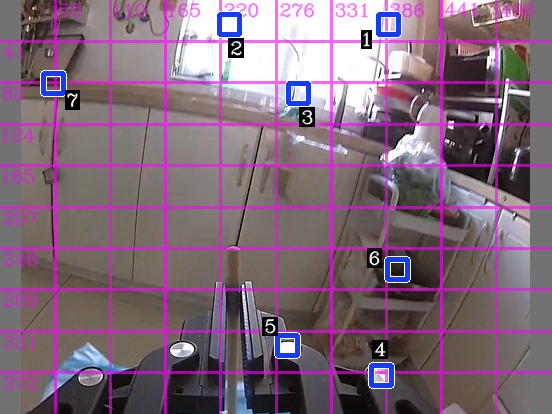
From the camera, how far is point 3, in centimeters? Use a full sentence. As far as I can tell, point 3 is 144.4 centimetres from the camera.
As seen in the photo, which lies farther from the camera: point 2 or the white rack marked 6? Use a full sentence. Between point 2 and the white rack marked 6, the one lying at greater depth is point 2.
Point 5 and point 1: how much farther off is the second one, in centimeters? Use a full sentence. Measured from the camera, point 1 sits behind point 5 by 127.8 centimetres.
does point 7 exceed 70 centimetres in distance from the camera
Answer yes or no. yes
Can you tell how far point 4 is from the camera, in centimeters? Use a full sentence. From the viewpoint of this photo, point 4 is 6.5 centimetres away.
